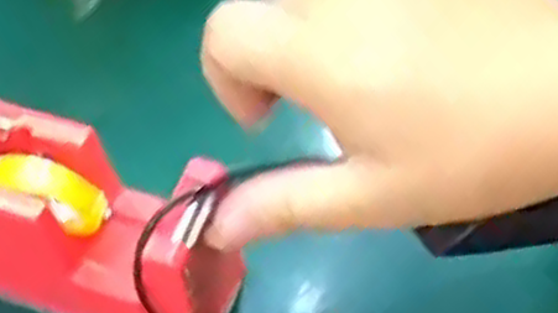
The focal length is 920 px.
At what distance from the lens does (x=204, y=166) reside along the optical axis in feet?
1.13

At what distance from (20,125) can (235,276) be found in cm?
10.8

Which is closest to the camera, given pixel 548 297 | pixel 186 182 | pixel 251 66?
pixel 251 66

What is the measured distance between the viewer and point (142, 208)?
379mm

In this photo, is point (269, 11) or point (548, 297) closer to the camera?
point (269, 11)

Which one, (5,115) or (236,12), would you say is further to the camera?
(5,115)

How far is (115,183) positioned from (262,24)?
139mm

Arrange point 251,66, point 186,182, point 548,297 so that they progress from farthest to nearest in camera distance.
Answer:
point 548,297 > point 186,182 > point 251,66

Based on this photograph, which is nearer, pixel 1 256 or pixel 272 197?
pixel 272 197

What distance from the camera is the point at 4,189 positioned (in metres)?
0.34

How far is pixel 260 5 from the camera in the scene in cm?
26.6

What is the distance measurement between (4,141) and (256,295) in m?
0.12

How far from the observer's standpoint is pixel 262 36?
0.26 m

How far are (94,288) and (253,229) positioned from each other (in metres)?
0.12

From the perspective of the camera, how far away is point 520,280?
40.5 centimetres

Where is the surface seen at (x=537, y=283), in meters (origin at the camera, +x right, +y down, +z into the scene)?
(0.112, 0.055, 0.403)

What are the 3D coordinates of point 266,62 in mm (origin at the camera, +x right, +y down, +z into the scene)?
(-4, -27, 262)

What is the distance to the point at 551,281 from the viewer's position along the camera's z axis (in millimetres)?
401

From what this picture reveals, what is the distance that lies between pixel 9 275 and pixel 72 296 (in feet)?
0.10

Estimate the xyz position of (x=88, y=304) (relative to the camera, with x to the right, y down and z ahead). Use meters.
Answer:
(-0.077, 0.060, 0.369)

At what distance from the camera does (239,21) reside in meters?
0.27

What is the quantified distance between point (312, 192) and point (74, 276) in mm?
138

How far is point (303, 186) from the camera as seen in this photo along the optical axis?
0.865ft
